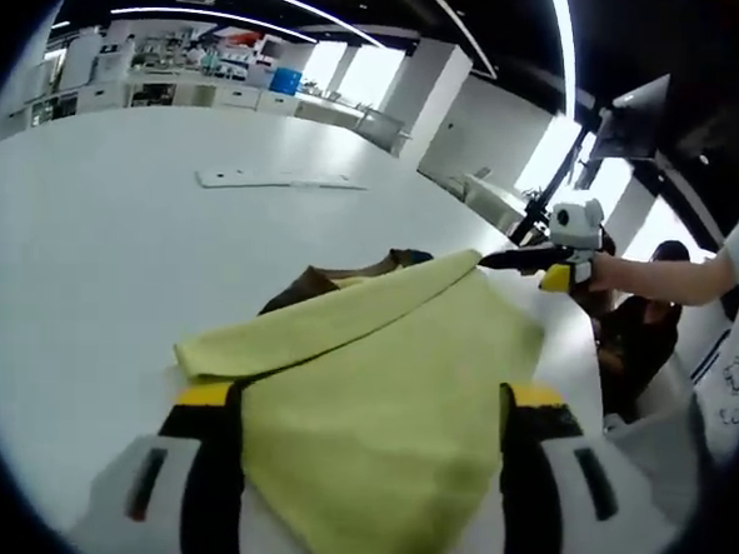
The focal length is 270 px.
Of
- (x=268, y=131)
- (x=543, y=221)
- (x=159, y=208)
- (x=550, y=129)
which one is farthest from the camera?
(x=550, y=129)

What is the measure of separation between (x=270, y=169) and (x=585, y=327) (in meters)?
0.762

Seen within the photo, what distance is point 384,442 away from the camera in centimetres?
12.8

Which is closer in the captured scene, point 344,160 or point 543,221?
point 344,160

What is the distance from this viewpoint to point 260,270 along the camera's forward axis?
19.9 cm

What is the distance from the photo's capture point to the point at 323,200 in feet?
1.129

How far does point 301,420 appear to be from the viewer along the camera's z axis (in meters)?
0.120

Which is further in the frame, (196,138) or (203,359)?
(196,138)

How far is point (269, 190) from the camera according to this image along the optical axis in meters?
0.307

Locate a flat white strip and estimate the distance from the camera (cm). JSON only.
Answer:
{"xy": [278, 179], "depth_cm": 33.8}

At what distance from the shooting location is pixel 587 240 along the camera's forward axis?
275mm

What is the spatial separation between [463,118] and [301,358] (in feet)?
17.570

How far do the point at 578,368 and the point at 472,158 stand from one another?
4.875m

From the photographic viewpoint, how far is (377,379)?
0.535 ft

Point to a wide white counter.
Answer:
(71, 233)

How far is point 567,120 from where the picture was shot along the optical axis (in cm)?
300.9

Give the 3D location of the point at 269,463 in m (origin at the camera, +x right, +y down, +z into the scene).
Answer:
(-0.048, 0.089, 0.096)

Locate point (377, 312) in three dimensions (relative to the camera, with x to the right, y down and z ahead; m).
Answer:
(0.006, 0.028, 0.208)

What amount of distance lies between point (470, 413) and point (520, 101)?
5.351m

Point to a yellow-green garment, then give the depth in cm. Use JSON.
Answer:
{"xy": [384, 383], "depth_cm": 16.4}
